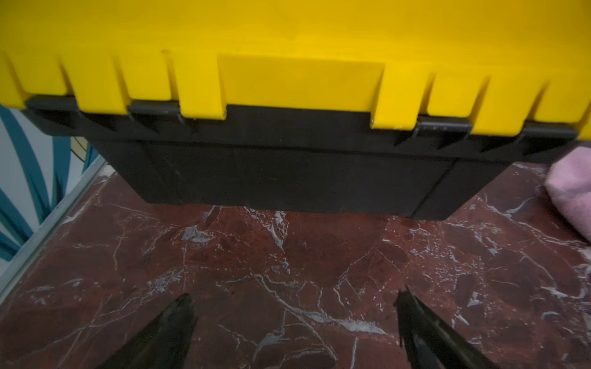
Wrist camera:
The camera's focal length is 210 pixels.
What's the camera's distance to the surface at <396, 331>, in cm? Its depth is about 16.5 cm.
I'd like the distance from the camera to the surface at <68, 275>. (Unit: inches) The depth is 7.3 in.
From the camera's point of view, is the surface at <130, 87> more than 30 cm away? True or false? False.
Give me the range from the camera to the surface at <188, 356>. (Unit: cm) 15.3 cm from the camera.
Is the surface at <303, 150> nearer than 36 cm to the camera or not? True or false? True.
